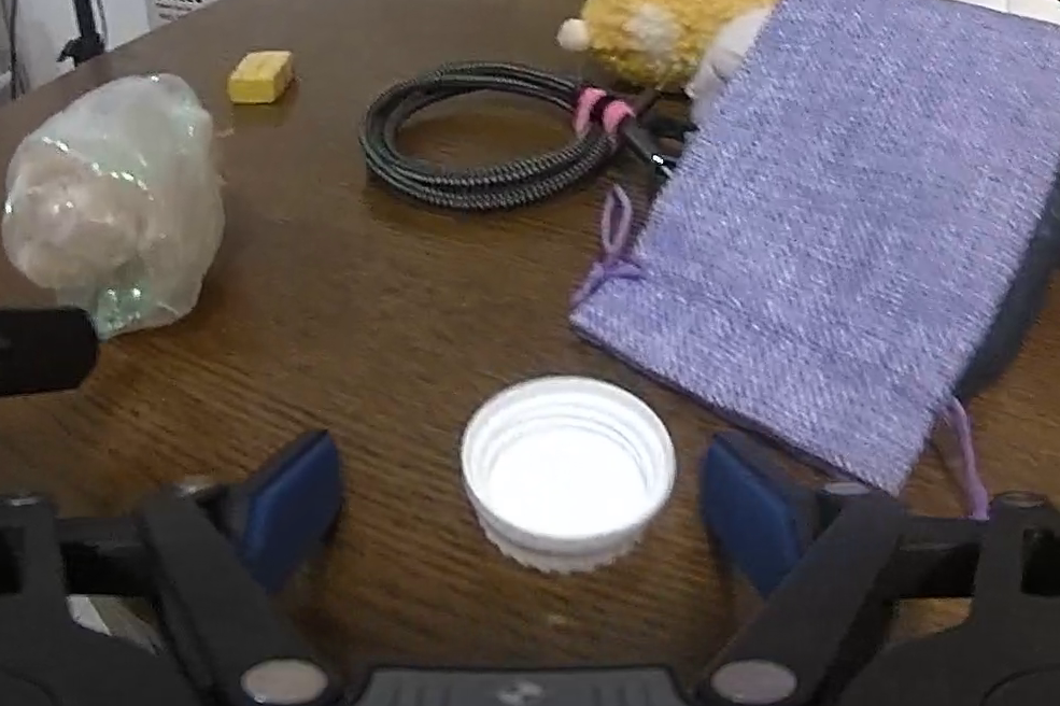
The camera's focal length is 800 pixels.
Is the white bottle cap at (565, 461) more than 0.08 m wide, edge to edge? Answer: No
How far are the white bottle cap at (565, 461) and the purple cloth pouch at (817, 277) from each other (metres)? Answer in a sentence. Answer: I get 0.078 m.
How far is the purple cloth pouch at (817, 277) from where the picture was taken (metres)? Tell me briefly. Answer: 0.184 m.
